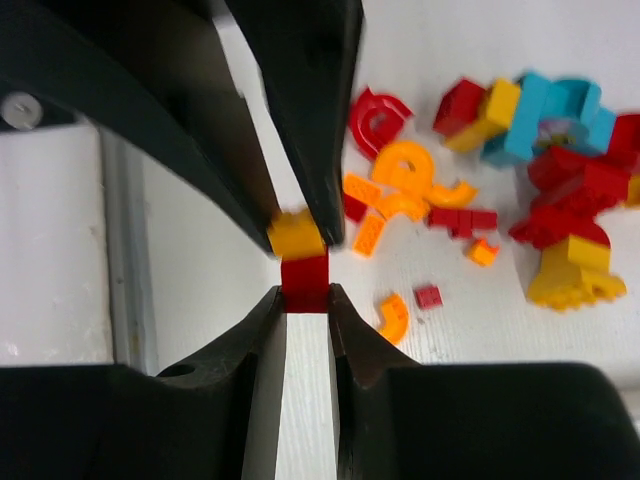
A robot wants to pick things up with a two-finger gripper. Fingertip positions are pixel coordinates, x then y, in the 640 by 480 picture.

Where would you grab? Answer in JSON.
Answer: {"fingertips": [[408, 269], [446, 324]]}

